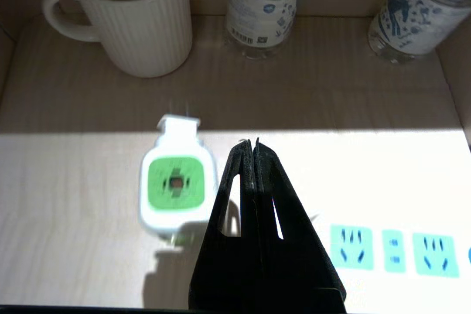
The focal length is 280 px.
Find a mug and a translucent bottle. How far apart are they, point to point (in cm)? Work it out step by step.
Mug: at (140, 29), depth ≈ 22.9 cm
Translucent bottle: at (260, 18), depth ≈ 24.7 cm
Difference across the image ≈ 10.1 cm
Depth difference = 24.7 − 22.9 = 1.8 cm
Distance = √(difference across the image² + depth difference²) = √(10.1² + 1.8²) = 10.3 cm
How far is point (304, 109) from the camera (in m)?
0.285
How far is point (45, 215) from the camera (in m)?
0.244
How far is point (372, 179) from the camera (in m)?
0.264
